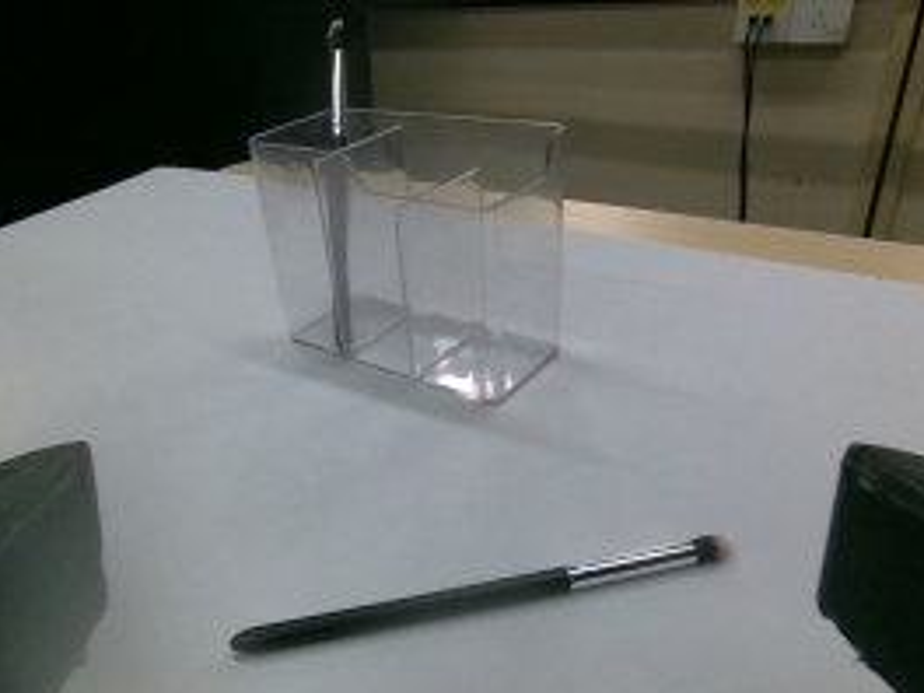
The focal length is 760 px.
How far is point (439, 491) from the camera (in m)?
0.277
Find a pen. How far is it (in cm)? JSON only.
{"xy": [554, 582], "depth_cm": 23.0}
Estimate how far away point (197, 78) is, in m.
1.108
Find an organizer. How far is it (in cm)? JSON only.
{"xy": [411, 201], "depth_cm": 28.8}
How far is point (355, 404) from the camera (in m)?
0.331
